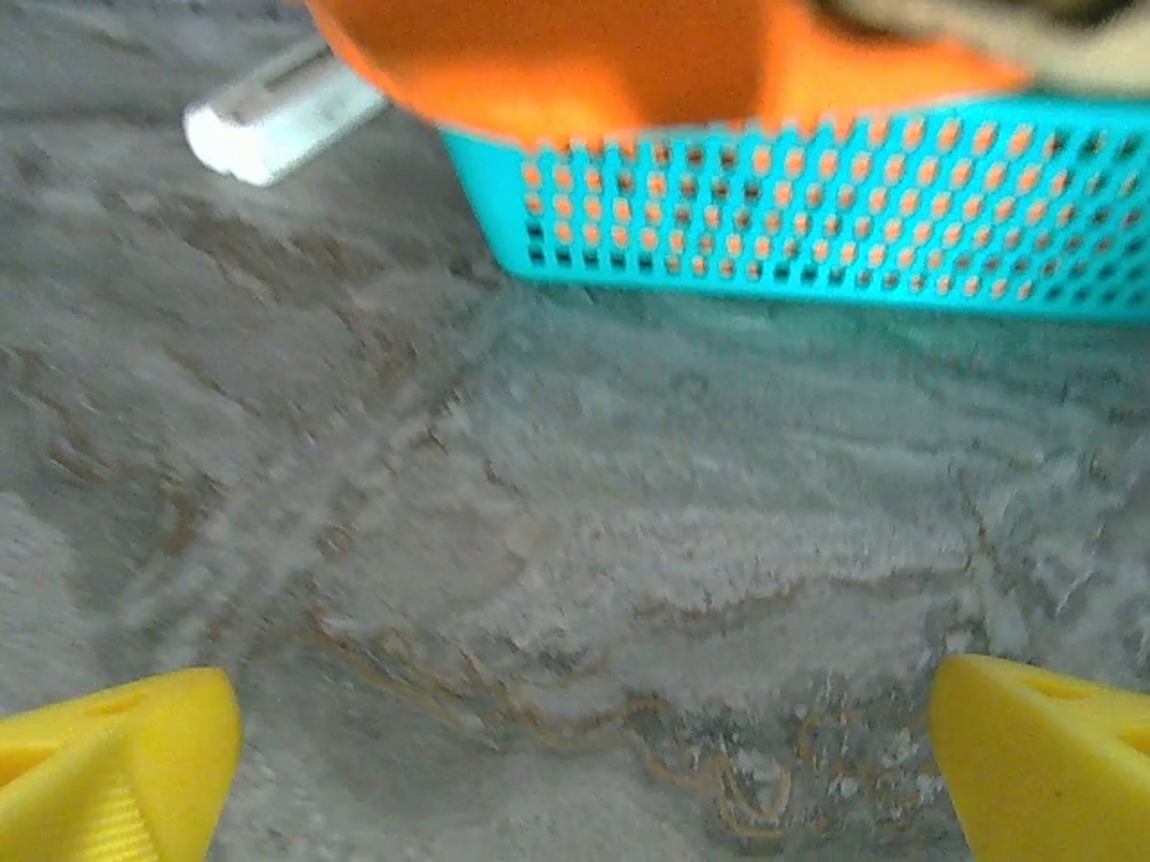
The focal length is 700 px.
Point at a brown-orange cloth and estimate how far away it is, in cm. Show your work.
Pixel: (529, 72)
Endpoints: (358, 73), (1025, 73)
Size in pixels = 1025 − 358 = 667 px
Real size ≈ 16.7 cm
Distance = focal length × real size ÷ size in pixels = 700 × 16.7 ÷ 667 = 17.5 cm
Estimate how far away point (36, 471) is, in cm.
22.8
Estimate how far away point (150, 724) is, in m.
0.077
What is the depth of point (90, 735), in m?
0.073
